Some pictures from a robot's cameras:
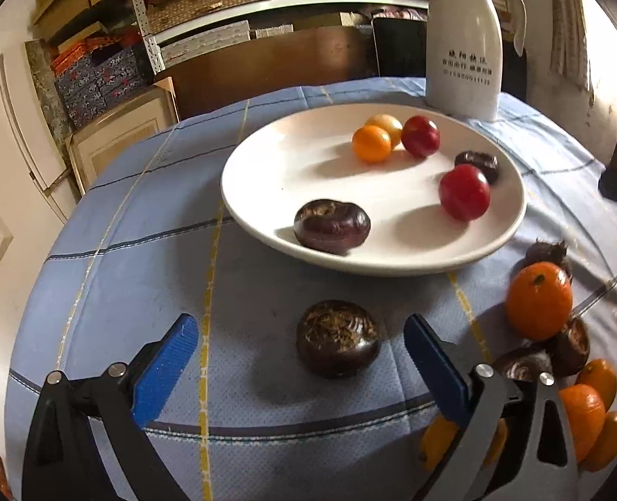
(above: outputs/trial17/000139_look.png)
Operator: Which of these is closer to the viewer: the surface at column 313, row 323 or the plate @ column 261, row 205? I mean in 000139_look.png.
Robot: the surface at column 313, row 323
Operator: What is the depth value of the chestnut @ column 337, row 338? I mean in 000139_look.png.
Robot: 4.2 inches
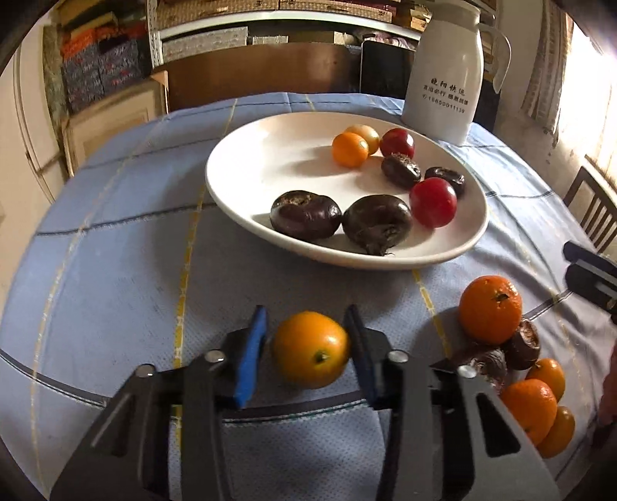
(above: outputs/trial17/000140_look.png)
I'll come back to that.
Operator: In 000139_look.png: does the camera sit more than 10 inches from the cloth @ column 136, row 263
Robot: no
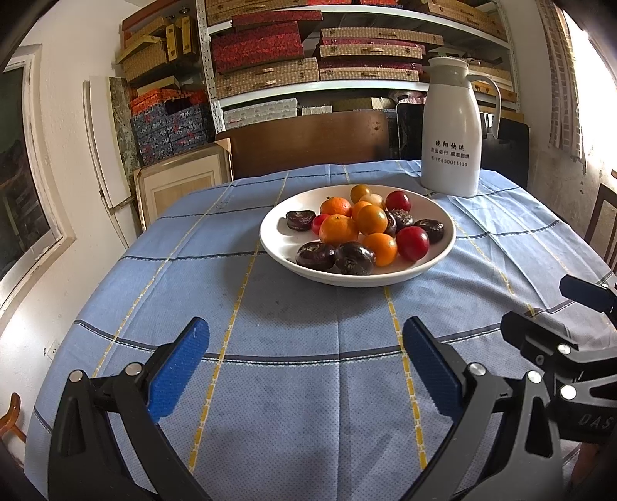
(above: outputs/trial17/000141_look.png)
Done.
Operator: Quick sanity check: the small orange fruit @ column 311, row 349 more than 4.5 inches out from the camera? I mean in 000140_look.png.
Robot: no
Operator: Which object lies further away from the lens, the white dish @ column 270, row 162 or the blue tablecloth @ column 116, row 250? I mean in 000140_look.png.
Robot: the white dish
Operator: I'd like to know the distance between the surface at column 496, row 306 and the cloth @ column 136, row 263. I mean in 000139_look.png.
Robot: 10.9 inches
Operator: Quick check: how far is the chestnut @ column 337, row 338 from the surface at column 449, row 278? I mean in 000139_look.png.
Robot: 3.4 inches
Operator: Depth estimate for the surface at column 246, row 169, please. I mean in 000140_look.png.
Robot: 8.1 inches
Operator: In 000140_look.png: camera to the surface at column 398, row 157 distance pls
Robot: 7.8 inches
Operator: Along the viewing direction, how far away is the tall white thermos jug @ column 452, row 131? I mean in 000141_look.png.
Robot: 13.6 inches
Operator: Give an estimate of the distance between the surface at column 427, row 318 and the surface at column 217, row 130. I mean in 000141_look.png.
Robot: 50.5 inches
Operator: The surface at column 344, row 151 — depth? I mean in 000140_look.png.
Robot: 8.2 inches
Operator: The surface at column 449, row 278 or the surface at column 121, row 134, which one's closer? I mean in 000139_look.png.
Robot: the surface at column 449, row 278
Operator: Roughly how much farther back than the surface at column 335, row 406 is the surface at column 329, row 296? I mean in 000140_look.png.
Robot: 1.6 inches
